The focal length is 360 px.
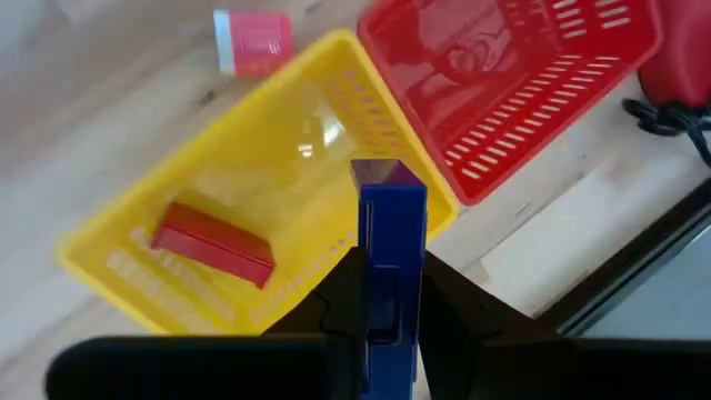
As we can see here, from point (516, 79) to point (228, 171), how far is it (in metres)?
0.201

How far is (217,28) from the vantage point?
161mm

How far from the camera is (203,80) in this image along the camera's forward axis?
0.191 metres

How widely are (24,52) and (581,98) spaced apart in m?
0.287

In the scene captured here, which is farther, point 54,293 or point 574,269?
point 574,269

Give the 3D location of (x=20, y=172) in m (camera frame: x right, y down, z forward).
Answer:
(-0.168, -0.015, 0.178)

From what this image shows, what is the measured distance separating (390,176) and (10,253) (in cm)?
21.2

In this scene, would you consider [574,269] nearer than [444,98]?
No

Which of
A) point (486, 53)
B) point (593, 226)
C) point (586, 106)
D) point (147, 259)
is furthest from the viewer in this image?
point (593, 226)

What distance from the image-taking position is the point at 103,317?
0.688 ft

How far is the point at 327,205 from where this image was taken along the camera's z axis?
23.0cm

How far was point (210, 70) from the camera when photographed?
191 mm

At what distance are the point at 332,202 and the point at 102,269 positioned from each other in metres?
0.125

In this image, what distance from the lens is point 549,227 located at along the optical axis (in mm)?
301

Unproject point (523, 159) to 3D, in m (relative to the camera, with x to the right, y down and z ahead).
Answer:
(0.093, -0.024, 0.200)

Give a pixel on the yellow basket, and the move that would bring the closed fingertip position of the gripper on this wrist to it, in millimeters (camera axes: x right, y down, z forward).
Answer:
(278, 145), offset (-56, -52, 101)

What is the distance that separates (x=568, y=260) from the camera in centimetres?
32.1

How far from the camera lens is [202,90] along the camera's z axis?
19.3cm
